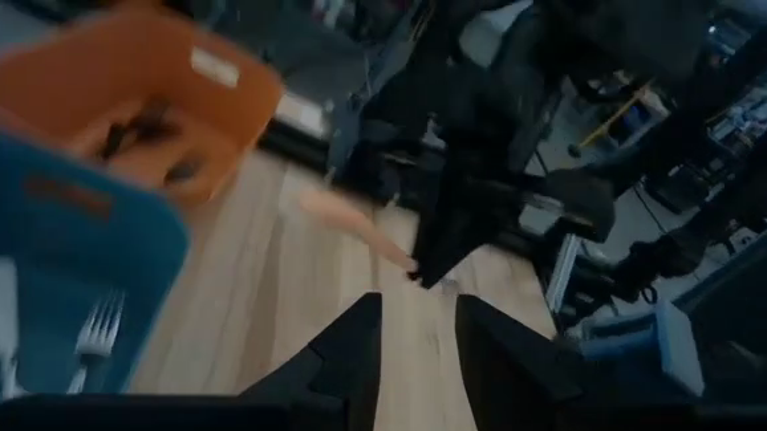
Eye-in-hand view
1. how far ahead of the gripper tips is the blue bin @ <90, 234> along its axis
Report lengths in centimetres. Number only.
22.1
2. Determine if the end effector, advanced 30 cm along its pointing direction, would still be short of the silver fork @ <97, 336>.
No.
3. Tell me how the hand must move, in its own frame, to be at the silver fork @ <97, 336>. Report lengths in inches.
left: 9.5, down: 5.1 and forward: 7.6
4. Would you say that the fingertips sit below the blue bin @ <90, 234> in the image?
Yes.
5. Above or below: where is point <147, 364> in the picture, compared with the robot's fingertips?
Below.
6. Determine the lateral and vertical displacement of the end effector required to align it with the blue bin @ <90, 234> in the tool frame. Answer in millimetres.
left: 246 and down: 53
